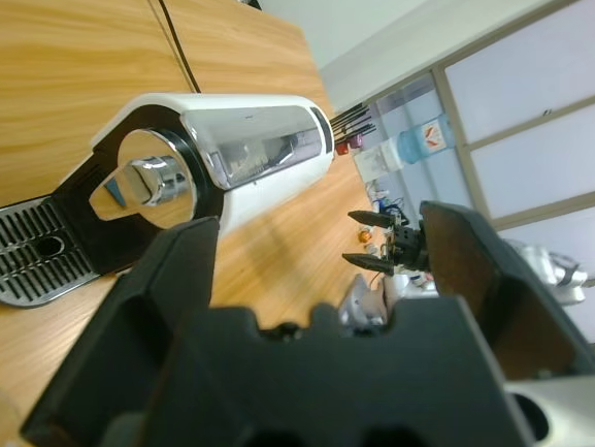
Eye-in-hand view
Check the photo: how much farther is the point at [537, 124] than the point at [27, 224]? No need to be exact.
6 ft
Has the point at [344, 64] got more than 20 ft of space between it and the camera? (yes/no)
no
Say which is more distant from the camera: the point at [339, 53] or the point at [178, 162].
the point at [339, 53]
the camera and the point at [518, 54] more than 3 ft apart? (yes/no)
yes
